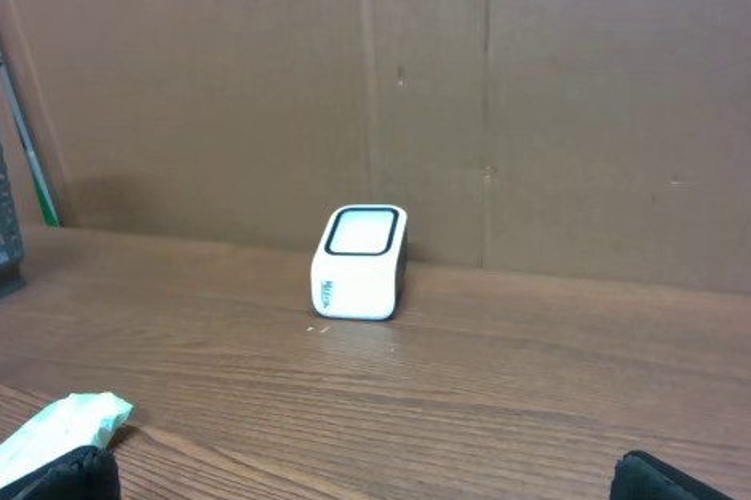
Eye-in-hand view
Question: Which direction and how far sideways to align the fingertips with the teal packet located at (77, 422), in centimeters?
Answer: 21.0 to the left

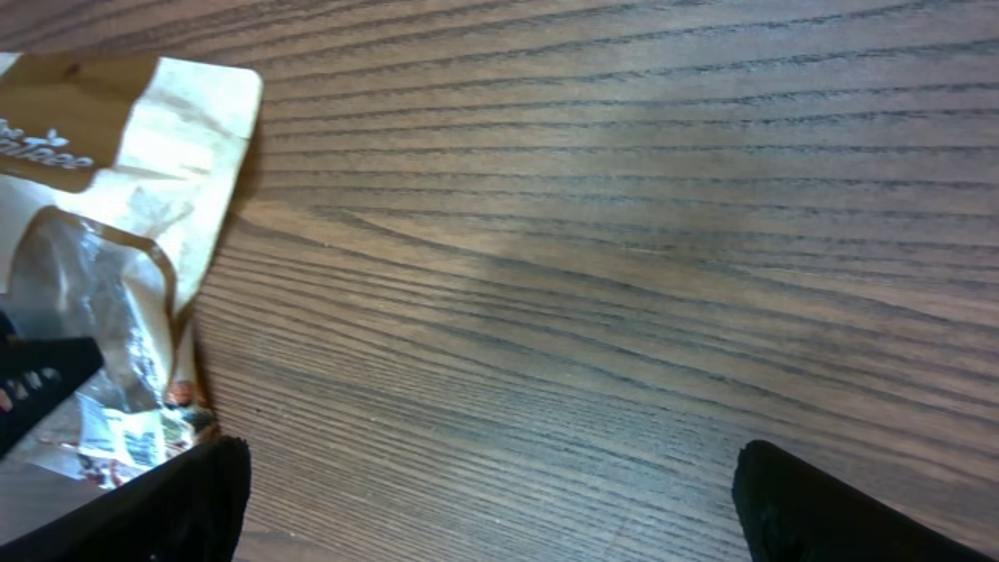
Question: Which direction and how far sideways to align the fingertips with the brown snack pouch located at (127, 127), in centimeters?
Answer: 16.0 to the left

